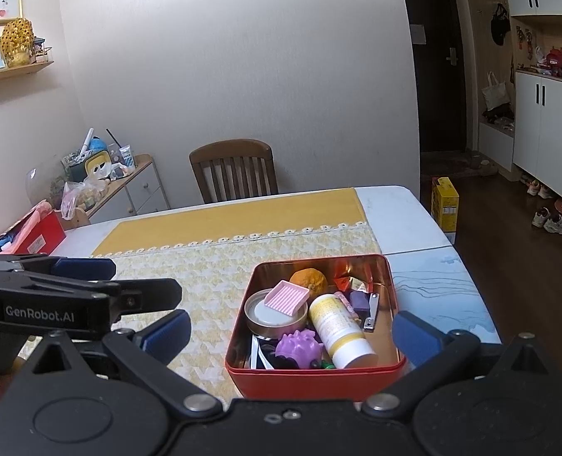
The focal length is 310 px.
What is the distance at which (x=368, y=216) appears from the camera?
61.1 cm

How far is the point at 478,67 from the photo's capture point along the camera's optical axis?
87.51 inches

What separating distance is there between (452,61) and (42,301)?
332.4 centimetres

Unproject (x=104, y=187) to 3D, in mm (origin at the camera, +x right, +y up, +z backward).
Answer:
(-707, 169, -1089)

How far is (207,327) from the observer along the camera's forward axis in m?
0.430

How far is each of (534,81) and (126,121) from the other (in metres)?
2.633

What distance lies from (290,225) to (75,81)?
58.08 inches

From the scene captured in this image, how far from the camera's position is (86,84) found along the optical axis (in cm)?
124.3

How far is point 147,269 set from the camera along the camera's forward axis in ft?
1.956

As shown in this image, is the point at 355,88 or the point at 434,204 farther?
the point at 434,204

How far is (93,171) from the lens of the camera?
45.36 inches

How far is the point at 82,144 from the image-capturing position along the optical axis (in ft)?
4.245

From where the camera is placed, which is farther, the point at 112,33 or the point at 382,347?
the point at 112,33

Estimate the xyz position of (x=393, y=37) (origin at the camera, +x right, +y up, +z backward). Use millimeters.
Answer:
(477, 838, -1104)

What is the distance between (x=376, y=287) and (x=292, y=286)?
0.411 feet

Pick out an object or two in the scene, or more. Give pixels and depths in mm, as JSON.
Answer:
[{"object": "purple spiky toy", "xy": [299, 344], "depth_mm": 307}, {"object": "pink ridged tray", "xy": [286, 297], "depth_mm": 374}, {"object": "cluttered side cabinet", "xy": [104, 182], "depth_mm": 1126}, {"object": "red tin box", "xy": [316, 382], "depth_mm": 270}, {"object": "red bag", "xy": [35, 232], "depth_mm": 732}]

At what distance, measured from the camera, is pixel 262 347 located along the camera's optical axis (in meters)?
0.343

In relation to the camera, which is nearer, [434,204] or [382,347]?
[382,347]
